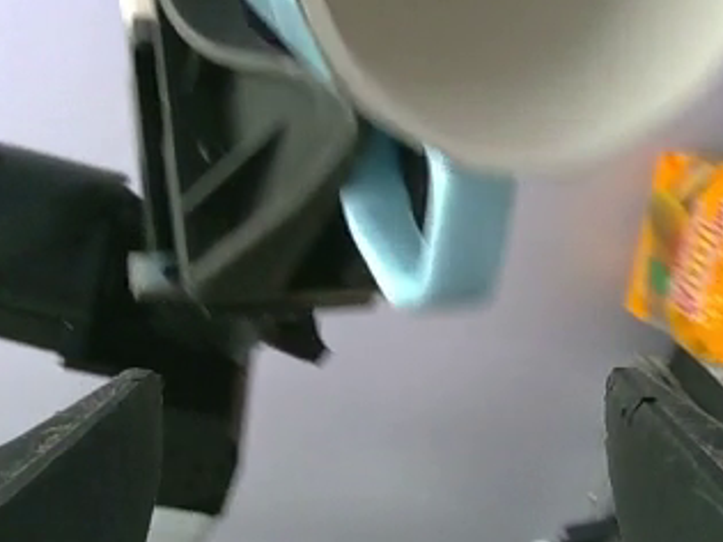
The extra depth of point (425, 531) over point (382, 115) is 70.4 centimetres.
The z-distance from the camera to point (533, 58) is 13.9 centimetres.
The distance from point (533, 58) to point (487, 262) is 3.8 centimetres.
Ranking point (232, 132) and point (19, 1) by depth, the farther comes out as point (19, 1).
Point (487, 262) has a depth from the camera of 15.9 centimetres.
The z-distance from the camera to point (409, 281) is 16.6 centimetres.
